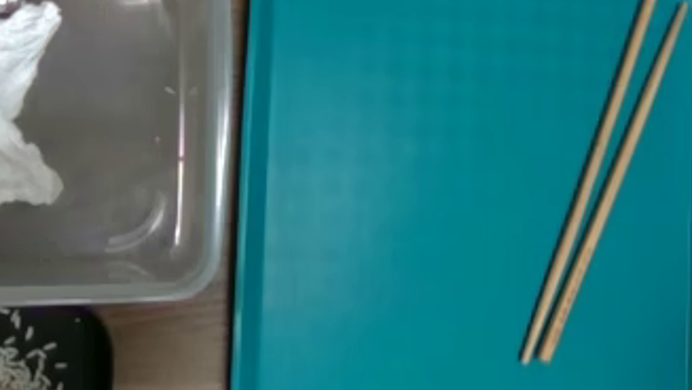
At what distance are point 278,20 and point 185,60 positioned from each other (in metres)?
0.06

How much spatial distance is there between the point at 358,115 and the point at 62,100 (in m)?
0.17

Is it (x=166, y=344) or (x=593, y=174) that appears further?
(x=593, y=174)

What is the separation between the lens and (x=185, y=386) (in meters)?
0.37

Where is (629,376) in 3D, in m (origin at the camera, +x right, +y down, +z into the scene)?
(0.173, 0.112, 0.445)

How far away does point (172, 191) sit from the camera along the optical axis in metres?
0.37

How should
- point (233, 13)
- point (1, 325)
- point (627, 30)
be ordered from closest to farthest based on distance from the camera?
point (1, 325), point (233, 13), point (627, 30)

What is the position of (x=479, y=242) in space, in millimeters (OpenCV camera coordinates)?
(77, 28, 420)

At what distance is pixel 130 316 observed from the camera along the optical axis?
362mm

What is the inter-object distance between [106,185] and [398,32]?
190mm

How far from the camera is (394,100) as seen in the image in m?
0.41

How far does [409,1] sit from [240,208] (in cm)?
15.9

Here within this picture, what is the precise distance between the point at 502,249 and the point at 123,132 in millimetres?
231

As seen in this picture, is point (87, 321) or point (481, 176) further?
point (481, 176)

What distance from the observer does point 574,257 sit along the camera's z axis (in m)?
0.44

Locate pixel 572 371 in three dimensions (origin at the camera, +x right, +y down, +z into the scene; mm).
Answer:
(135, 107, 434)

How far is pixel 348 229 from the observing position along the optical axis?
1.303 ft

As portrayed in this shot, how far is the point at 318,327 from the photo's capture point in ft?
1.28

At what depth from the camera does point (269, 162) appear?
38.6 cm

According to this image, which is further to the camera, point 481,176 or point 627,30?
point 627,30

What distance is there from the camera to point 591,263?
1.444 ft

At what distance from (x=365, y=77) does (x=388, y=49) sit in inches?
0.86

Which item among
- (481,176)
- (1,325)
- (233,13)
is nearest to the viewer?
(1,325)
